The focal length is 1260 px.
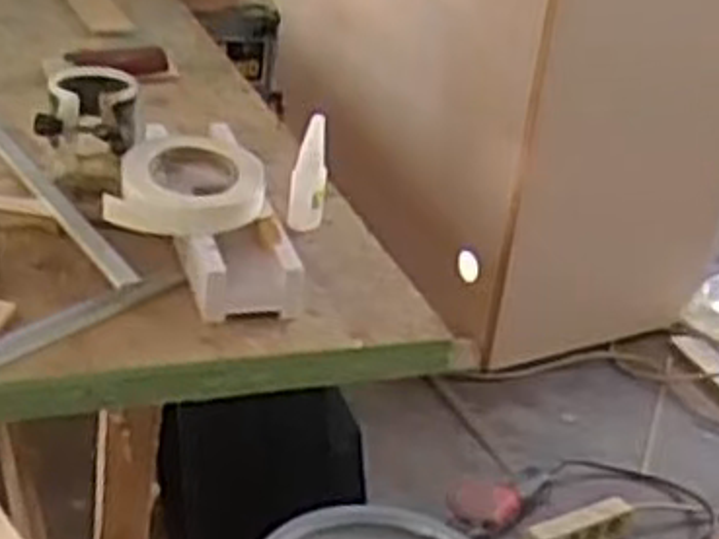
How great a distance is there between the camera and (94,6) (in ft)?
5.133

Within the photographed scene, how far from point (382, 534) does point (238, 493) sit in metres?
0.182

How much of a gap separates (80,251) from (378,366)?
0.243 m

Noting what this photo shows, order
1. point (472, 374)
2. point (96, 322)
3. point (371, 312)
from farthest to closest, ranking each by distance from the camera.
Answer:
point (472, 374)
point (371, 312)
point (96, 322)

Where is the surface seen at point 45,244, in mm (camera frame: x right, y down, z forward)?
(-250, -20, 995)

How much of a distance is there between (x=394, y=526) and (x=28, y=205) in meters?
0.704

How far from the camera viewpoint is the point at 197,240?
0.954 metres

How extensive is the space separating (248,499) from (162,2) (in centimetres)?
67.7

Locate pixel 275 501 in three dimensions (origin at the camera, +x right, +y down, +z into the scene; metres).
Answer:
(-0.100, 0.275, 1.504)

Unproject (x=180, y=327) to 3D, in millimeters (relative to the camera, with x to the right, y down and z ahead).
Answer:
(-131, 42, 913)

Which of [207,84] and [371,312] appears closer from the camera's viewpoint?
[371,312]

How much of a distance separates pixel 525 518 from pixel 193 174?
1.231m

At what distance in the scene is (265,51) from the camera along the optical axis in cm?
212.7

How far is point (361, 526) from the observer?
1.517 metres

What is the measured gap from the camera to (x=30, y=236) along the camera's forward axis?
0.996 meters

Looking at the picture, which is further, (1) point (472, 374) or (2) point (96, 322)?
(1) point (472, 374)

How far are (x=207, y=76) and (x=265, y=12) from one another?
2.708ft

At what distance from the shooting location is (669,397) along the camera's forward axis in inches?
97.77

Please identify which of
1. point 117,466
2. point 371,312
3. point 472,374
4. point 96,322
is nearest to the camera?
point 96,322

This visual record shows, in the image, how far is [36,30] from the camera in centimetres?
144.4

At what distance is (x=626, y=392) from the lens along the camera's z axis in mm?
2481

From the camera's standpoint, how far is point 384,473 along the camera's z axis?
221.6 cm
